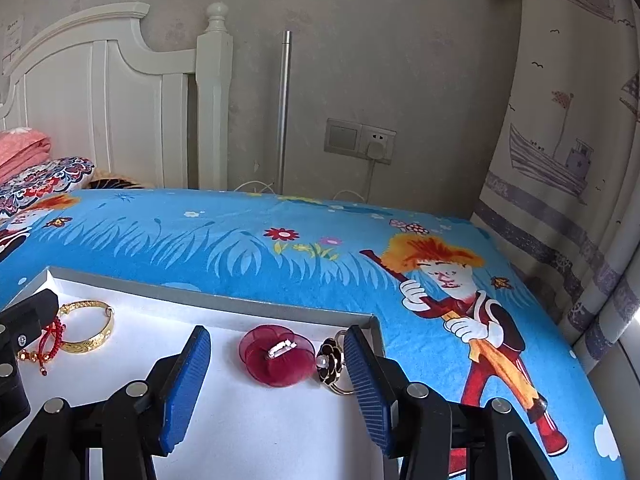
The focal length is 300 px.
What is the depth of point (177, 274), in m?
0.272
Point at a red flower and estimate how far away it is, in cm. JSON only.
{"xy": [278, 234], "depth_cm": 34.7}
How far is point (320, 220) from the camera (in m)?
0.390
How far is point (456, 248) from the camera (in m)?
0.360
